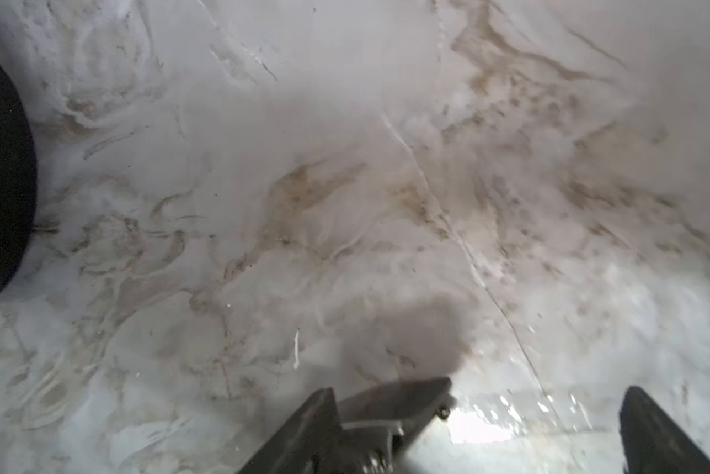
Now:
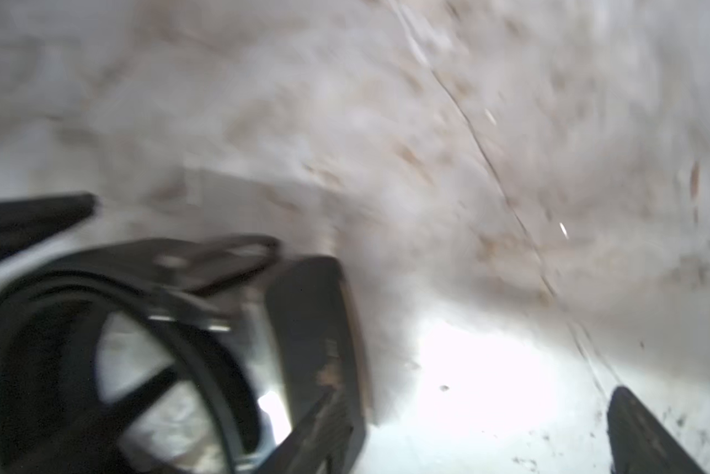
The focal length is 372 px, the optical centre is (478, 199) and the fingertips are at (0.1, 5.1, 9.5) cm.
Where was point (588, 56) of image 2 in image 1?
[604, 294]
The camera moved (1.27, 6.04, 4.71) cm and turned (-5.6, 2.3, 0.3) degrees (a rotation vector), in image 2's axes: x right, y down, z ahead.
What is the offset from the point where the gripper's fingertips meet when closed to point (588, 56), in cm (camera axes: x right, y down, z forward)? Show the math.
In image 1: (604, 294)
Lens distortion: small, but non-square pixels can throw off triangulation
Estimated depth ≈ 11.0 cm
Right of the camera ≈ 3.3 cm
Down from the camera ≈ -3.9 cm
Offset = (right, down, depth) - fingertips = (3.3, -3.9, 11.0) - (0.1, 5.1, 9.5) = (3.2, -9.0, 1.5) cm
Would the fingertips close on that exact spot? no
